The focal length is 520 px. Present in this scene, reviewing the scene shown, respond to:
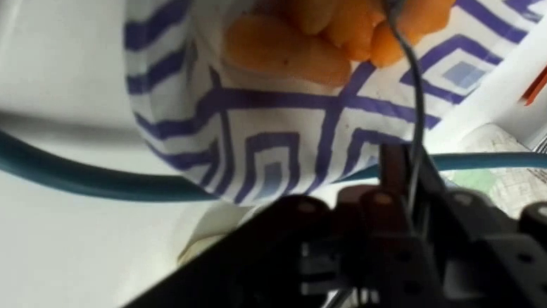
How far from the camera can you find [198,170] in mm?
128

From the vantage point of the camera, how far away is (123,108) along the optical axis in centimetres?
15.4

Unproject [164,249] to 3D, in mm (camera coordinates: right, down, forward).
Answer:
(-46, 40, 223)

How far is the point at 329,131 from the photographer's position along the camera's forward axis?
0.581 feet

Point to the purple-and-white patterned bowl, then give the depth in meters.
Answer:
[271,168], 0.155 meters

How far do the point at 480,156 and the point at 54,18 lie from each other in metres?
0.215

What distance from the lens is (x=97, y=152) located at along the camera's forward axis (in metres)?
0.161

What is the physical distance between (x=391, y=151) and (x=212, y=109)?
0.188 ft

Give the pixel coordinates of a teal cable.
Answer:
(60, 171)

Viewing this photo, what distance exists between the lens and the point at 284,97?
167 millimetres

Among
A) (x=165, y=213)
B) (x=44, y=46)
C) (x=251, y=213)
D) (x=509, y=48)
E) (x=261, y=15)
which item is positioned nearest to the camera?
(x=44, y=46)

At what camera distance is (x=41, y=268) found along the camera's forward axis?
0.607 ft

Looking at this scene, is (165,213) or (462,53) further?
(165,213)

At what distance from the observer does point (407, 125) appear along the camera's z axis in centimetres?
19.3

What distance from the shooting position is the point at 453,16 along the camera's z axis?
17.2cm

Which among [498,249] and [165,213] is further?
[165,213]

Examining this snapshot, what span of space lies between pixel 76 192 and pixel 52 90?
0.029m

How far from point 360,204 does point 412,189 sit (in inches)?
0.85

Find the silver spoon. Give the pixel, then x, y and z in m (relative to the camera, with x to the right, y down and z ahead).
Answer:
[418, 101], at (0.048, -0.017, 0.168)

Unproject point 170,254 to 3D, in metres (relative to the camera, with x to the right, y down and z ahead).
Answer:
(-0.044, 0.043, 0.229)
